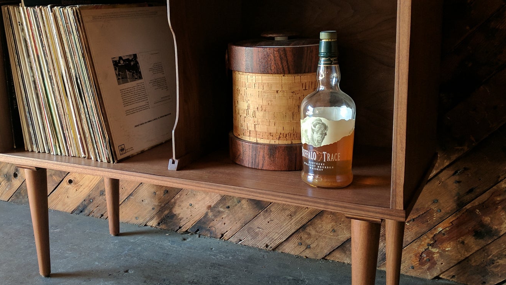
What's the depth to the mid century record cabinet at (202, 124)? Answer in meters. 1.60
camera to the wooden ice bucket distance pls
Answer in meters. 1.47
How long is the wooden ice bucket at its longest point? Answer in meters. 0.26
